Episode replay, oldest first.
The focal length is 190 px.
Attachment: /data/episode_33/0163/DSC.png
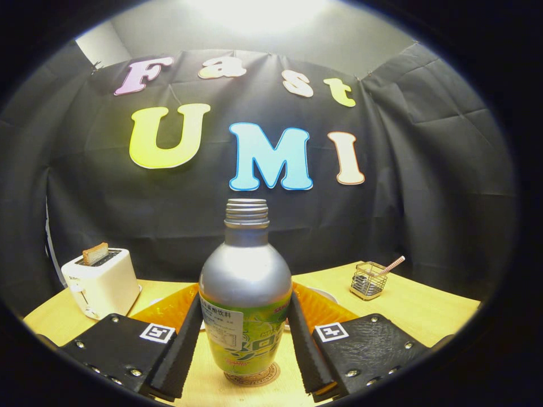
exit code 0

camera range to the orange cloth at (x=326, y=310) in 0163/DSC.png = 9 cm
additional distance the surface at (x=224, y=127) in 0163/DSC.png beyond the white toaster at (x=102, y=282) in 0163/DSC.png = 41 cm
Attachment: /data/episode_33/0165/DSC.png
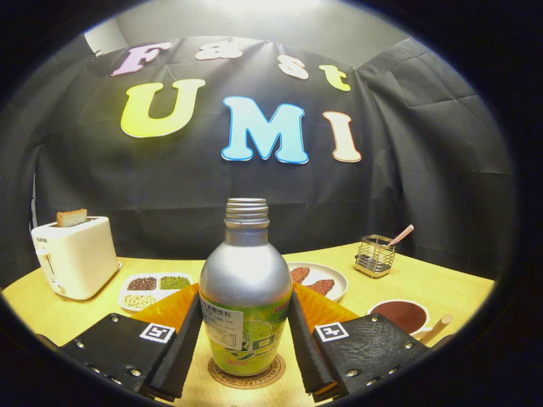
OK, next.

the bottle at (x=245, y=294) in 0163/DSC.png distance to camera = 9 cm
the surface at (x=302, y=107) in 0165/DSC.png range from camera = 67 cm
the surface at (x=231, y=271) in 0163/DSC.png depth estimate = 9 cm
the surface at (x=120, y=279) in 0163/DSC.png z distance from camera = 27 cm
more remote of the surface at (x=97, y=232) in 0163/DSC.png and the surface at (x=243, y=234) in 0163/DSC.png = the surface at (x=97, y=232) in 0163/DSC.png
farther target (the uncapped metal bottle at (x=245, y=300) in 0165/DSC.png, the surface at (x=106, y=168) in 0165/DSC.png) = the surface at (x=106, y=168) in 0165/DSC.png
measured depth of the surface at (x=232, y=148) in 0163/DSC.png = 61 cm
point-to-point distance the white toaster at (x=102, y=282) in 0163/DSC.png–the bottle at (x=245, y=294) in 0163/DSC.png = 33 cm
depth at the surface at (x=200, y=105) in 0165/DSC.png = 52 cm
